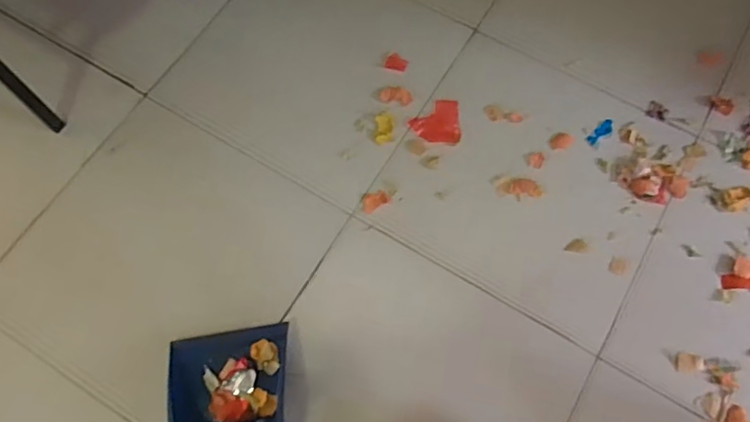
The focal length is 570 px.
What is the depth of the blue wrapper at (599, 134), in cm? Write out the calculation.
Edge pixels: (586, 141), (613, 122)
Real span ≈ 8.1 cm
Apparent span = √((613 − 586)² + (141 − 122)²) = 33 px
Distance = focal length × real span ÷ apparent span = 570 × 8.1 ÷ 33 = 139.9 cm
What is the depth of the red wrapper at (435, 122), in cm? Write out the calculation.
Edge pixels: (408, 122), (459, 122)
Real span ≈ 12.7 cm
Apparent span = 459 − 408 = 51 px
Distance = focal length × real span ÷ apparent span = 570 × 12.7 ÷ 51 = 141.9 cm
